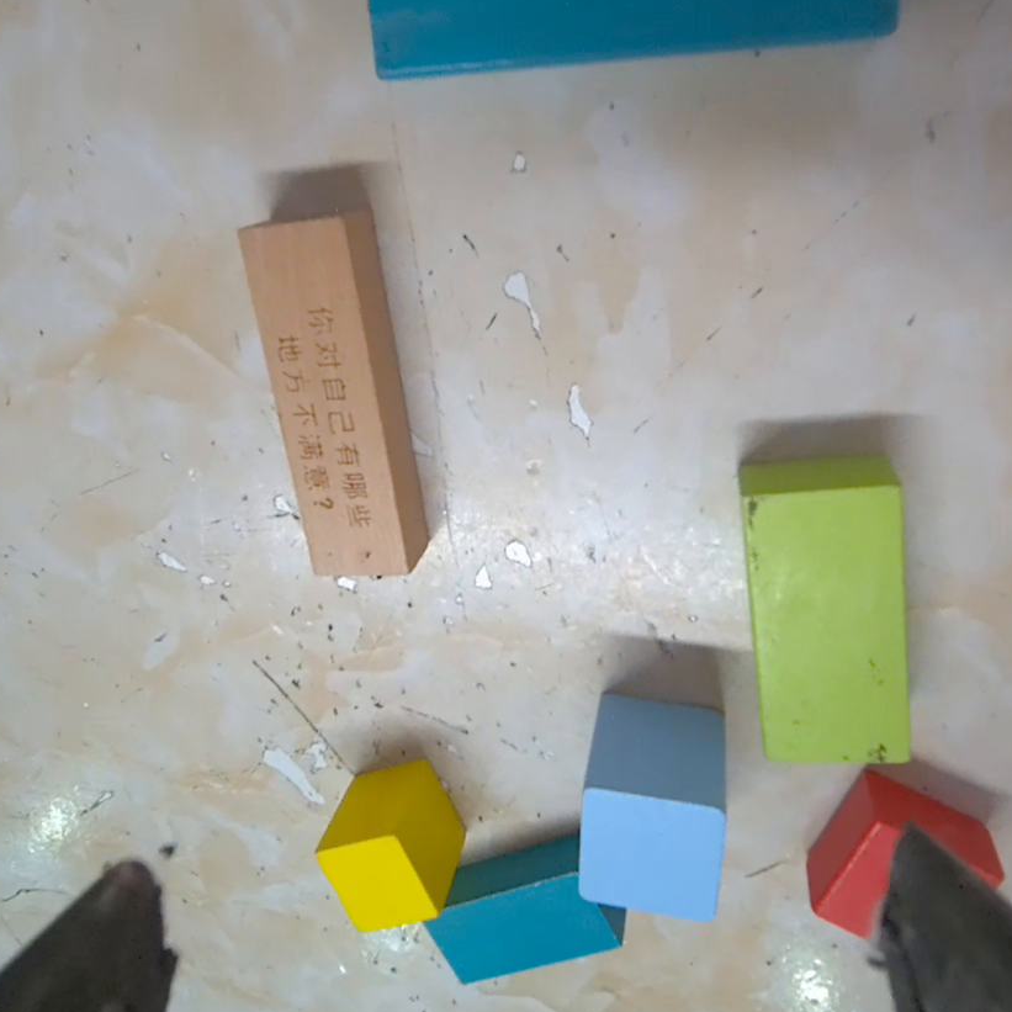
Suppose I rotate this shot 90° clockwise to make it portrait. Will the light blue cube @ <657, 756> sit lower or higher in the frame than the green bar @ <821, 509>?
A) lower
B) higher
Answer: B
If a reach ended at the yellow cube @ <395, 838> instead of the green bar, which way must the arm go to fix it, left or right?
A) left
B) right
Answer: B
